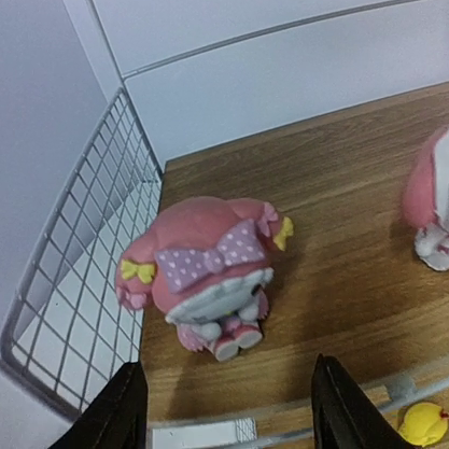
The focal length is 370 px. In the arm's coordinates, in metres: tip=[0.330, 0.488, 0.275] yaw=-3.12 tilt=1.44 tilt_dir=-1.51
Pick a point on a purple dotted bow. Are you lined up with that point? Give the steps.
Purple dotted bow: at (185, 266)
Where the gripper would land if lowered straight down: (252, 413)
Error right in the image ≈ -0.005 m
Error up in the image ≈ 0.027 m
Image right, in the arm's axes = (cos(yaw), sin(yaw)) = (cos(-3.12), sin(-3.12)) = (-1.000, -0.022)
Image up, in the arm's axes = (-sin(yaw), cos(yaw)) = (0.022, -1.000)
Move = error right · image right + error up · image up = -0.005 · (-1.000, -0.022) + 0.027 · (0.022, -1.000) = (0.006, -0.027) m
New position = tip + move = (0.330, 0.488) + (0.006, -0.027) = (0.336, 0.461) m
Distance to move = √(0.006² + (-0.027)²) = 0.028 m
Lined up (within 0.02 m)? 0.028 ≥ 0.02, so no
